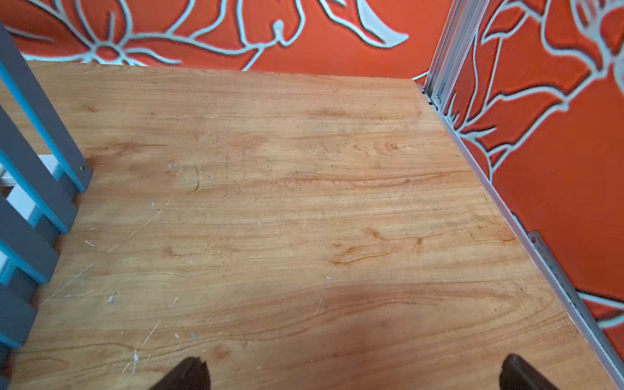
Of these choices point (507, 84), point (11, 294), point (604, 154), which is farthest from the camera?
point (507, 84)

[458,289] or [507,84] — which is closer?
[458,289]

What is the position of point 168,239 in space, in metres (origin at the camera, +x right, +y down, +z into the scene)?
(-0.106, 0.032, 0.245)

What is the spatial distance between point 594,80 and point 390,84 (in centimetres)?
24.4

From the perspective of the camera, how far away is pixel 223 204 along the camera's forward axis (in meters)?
0.272

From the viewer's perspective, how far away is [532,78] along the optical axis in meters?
0.319

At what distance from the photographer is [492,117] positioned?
38.3 cm

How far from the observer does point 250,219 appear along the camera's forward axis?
0.262 m

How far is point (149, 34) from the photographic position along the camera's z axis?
0.414 m

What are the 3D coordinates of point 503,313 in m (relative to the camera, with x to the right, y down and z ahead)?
(0.150, 0.086, 0.217)

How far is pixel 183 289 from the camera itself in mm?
220

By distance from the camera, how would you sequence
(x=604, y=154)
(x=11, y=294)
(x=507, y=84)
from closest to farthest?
(x=11, y=294) < (x=604, y=154) < (x=507, y=84)

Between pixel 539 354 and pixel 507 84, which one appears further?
pixel 507 84

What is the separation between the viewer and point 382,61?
45.7 cm

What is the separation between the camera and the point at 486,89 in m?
0.391

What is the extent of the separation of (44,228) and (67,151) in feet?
0.183

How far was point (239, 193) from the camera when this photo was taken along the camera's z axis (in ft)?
0.919

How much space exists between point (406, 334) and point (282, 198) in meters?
0.148

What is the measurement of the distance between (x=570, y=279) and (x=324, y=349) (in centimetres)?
27.5

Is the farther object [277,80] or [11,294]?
[277,80]

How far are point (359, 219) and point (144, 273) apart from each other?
0.546 ft

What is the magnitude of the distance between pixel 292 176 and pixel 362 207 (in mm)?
74

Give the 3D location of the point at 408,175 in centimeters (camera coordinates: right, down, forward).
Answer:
(10.5, -1.9, 31.2)
